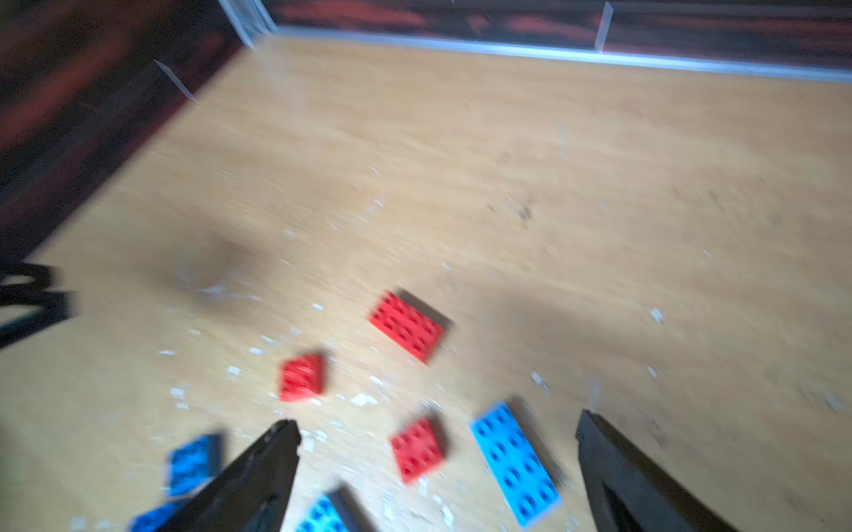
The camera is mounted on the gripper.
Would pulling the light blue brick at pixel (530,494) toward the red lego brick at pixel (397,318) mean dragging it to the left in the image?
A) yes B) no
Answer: A
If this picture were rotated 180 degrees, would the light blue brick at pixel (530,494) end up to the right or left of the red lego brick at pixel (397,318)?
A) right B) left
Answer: B
